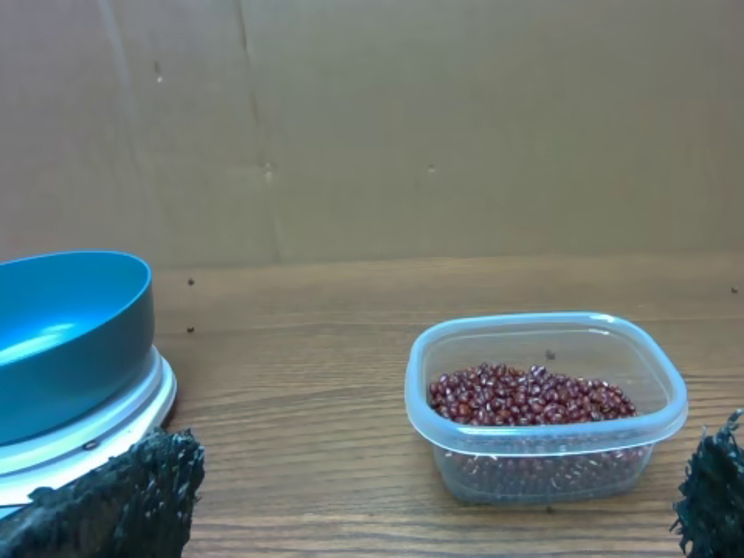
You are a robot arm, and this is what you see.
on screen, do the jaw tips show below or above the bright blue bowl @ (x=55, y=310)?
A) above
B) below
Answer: B) below
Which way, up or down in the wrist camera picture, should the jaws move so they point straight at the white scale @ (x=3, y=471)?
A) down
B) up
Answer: A) down
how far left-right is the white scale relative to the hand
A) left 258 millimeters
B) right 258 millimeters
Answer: A) left 258 millimeters
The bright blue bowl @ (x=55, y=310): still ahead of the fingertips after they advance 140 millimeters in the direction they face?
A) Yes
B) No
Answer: A) Yes
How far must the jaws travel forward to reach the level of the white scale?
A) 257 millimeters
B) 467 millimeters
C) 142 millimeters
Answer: C) 142 millimeters
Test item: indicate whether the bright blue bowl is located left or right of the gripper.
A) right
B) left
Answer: B) left
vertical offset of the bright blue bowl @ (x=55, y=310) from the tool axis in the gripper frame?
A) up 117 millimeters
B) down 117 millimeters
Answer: B) down 117 millimeters
